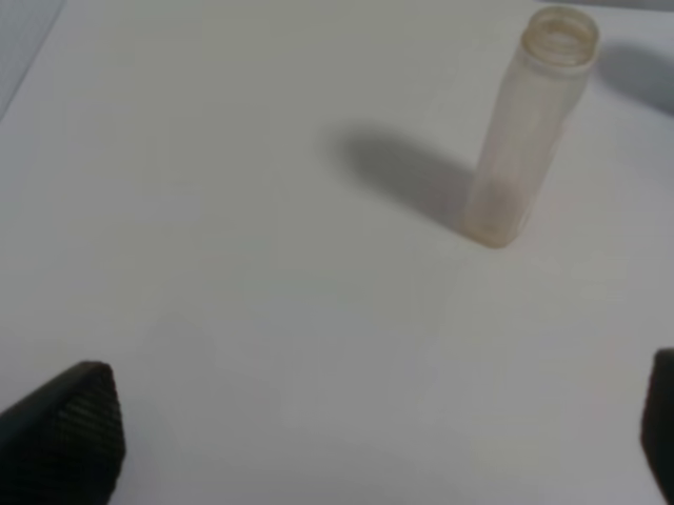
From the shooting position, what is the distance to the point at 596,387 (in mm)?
362

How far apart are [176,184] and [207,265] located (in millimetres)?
75

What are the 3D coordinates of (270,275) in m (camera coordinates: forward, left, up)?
(0.404, 0.042, -0.017)

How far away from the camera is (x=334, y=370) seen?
0.364 m

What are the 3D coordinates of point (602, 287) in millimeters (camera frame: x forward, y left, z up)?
(404, -167, -24)

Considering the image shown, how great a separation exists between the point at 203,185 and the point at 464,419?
23.4 centimetres

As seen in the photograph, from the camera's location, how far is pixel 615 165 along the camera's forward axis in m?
0.466

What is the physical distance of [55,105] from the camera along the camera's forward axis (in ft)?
1.617

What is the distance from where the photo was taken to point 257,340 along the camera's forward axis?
14.78 inches

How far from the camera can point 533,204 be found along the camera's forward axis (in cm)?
40.7

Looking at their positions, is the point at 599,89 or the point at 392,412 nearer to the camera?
the point at 392,412

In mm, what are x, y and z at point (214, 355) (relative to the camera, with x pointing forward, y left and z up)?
(369, 70, -61)

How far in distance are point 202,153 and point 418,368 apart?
22.3 centimetres

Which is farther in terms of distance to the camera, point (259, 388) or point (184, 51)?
point (184, 51)

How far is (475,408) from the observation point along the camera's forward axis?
35.2cm

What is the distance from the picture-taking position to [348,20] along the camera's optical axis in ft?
1.840

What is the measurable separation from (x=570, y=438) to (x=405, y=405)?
0.288 ft

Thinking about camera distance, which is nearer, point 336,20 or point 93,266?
point 93,266

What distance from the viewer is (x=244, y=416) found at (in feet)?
1.134

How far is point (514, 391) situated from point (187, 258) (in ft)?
0.703

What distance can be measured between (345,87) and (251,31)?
107 millimetres
